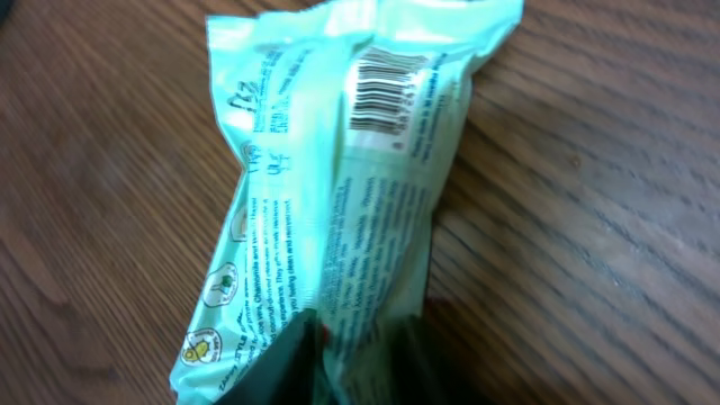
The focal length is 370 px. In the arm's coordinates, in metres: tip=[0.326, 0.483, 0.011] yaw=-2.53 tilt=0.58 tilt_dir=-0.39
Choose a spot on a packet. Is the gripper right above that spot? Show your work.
Packet: at (341, 86)
Where the gripper would land: (355, 334)
Error right in the picture ≈ 0.002 m
Error up in the picture ≈ 0.060 m
Picture right, in the arm's axes = (cos(yaw), sin(yaw)) = (cos(-2.53), sin(-2.53)) = (-0.819, -0.574)
Picture up, in the arm's axes = (-sin(yaw), cos(yaw)) = (0.574, -0.819)
Move = error right × picture right + error up × picture up = 0.002 × (-0.819, -0.574) + 0.060 × (0.574, -0.819) = (0.033, -0.050) m
New position = tip + move = (0.326, 0.483) + (0.033, -0.050) = (0.359, 0.433) m
Distance to move = √(0.033² + (-0.050)²) = 0.060 m
Lined up (within 0.02 m)? 0.060 ≥ 0.02, so no
